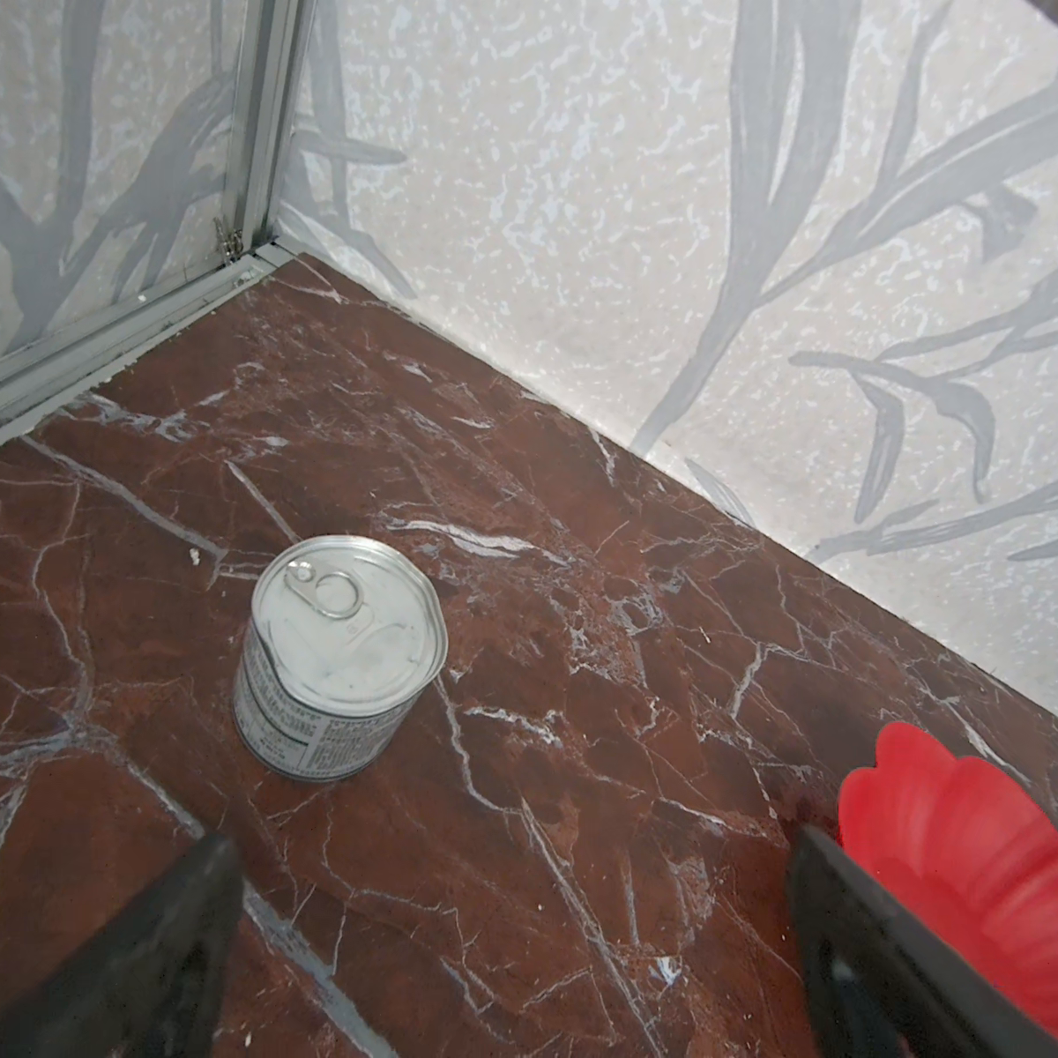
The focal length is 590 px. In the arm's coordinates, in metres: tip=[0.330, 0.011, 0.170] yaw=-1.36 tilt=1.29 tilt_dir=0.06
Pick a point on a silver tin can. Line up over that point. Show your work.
Silver tin can: pixel (339, 659)
Where the gripper would land: (283, 1030)
Gap right in the picture: about -0.016 m (measured parallel to the ground, though from here the point appears right of the landing spot)
Gap up in the picture: about 0.094 m
Picture right, in the arm's axes = (cos(yaw), sin(yaw)) = (cos(-1.36), sin(-1.36)) = (0.209, -0.978)
Picture up, in the arm's axes = (-sin(yaw), cos(yaw)) = (0.978, 0.209)
Move = gap right * picture right + gap up * picture up = -0.016 * (0.209, -0.978) + 0.094 * (0.978, 0.209) = (0.089, 0.035) m
Target = tip + move = (0.330, 0.011) + (0.089, 0.035) = (0.419, 0.046) m
Distance to move = sqrt(0.089^2 + 0.035^2) = 0.096 m
Lined up before moving (within 0.02 m)? 0.096 >= 0.02, so no
